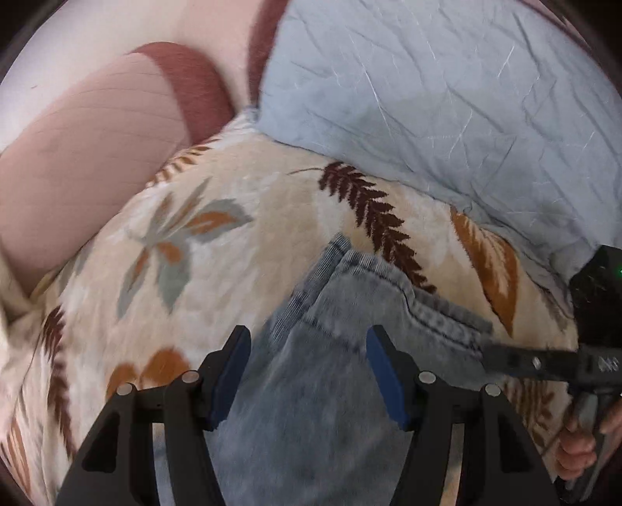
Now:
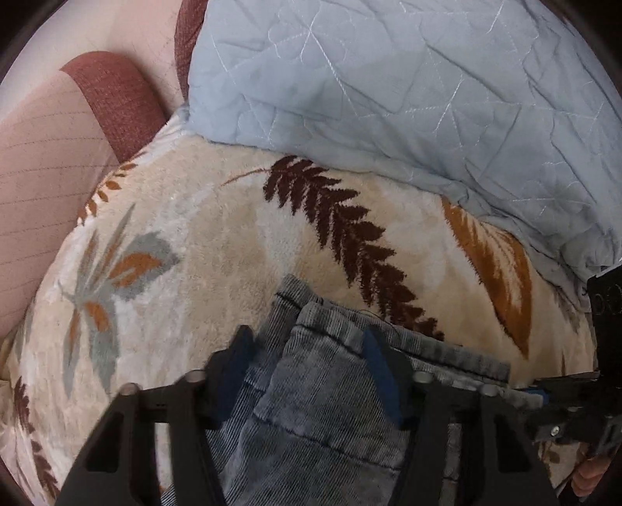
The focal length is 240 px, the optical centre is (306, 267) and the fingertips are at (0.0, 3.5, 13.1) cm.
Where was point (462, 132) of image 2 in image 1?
[469, 156]
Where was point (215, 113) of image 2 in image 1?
[283, 119]
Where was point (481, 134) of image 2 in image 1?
[484, 158]
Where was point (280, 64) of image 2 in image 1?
[339, 90]
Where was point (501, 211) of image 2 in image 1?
[498, 221]
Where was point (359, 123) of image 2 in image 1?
[392, 142]
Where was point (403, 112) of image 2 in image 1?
[426, 138]
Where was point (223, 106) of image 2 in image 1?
[290, 114]
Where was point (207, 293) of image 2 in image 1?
[273, 242]
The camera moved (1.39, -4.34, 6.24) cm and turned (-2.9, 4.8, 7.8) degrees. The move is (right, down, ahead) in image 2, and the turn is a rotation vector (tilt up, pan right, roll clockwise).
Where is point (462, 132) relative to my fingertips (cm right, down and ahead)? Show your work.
In image 1: (469, 156)
Lens distortion: too large to triangulate
Depth: about 16.0 cm
Right of the camera: about 14.4 cm
Down from the camera: about -12.5 cm
From the fingertips = (right, down, depth) - fingertips = (14.4, -12.5, 16.0) - (0.0, 3.5, 13.1) = (14.4, -16.0, 2.9) cm
Between the fingers? no
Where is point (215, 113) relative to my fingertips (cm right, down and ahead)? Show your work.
In image 1: (283, 119)
Lens distortion: too large to triangulate
Depth: about 22.0 cm
Right of the camera: about -10.5 cm
Down from the camera: about -17.9 cm
From the fingertips = (right, down, depth) - fingertips = (-10.5, -17.9, 22.0) - (0.0, 3.5, 13.1) = (-10.5, -21.4, 8.9) cm
Between the fingers? no
